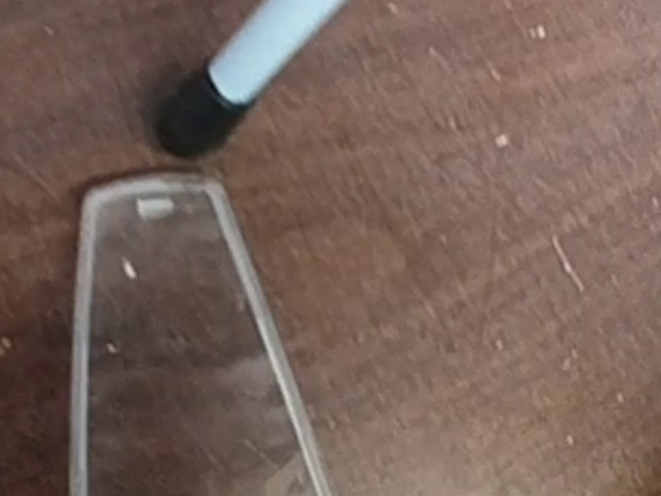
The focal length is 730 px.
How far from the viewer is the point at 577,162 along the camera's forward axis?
233mm

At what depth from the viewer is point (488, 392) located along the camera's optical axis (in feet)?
0.669

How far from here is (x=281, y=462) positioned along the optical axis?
186 millimetres

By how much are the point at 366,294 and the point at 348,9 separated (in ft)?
0.305

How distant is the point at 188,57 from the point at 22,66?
5.0cm

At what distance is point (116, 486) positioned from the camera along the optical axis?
17.4 centimetres

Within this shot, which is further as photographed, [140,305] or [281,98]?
[281,98]

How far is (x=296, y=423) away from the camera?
19.0 centimetres

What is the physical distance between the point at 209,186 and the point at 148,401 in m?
0.061

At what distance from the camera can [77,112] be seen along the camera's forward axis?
198mm

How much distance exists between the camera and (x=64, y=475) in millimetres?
172

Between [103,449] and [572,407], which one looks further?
[572,407]

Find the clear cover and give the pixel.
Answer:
[196, 462]

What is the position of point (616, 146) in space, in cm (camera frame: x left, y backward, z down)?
(-9.9, -23.9, -3.4)

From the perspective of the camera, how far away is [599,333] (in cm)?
21.7

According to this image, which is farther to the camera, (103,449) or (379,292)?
(379,292)

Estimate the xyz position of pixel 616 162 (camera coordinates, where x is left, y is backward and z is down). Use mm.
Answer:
(-98, -236, -28)

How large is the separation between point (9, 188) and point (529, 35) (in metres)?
0.177
